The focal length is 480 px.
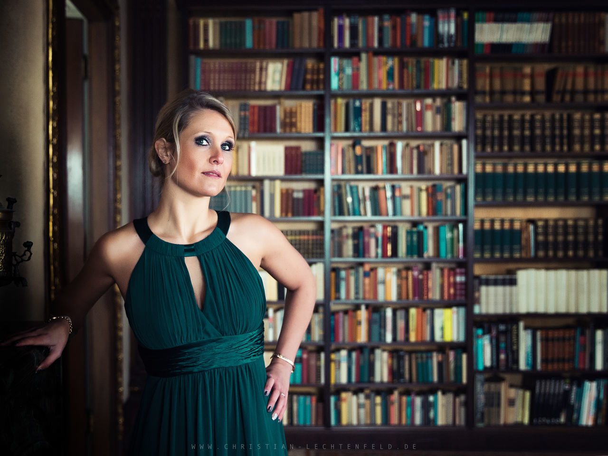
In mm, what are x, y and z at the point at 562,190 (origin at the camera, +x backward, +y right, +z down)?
(-3113, 1693, -244)

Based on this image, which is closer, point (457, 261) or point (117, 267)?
point (117, 267)

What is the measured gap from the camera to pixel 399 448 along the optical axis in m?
3.07

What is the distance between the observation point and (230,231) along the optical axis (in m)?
1.05

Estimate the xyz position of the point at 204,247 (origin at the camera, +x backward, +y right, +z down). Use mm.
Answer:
(-1007, -211, 42)

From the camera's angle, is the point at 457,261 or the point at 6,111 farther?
the point at 457,261

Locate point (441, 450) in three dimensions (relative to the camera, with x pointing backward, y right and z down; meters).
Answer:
(-3.06, 0.89, 1.43)

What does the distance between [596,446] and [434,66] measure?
2.64 m

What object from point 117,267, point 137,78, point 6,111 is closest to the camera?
point 117,267

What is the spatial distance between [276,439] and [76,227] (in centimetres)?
159

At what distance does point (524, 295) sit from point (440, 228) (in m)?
0.70

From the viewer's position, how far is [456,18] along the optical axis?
3094 millimetres

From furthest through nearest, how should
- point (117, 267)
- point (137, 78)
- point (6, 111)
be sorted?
point (137, 78)
point (6, 111)
point (117, 267)

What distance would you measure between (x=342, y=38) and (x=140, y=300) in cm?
262

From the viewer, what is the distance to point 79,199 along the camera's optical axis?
2246mm

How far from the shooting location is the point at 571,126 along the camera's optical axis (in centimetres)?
310

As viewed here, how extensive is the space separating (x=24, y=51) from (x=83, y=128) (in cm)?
105

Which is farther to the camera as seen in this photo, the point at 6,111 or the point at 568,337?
the point at 568,337

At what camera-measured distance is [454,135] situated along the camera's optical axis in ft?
10.4

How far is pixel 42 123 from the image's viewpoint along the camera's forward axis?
5.13 ft

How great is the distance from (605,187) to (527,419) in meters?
1.60

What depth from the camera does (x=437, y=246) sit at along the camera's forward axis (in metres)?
3.18

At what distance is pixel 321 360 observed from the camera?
3.14 meters
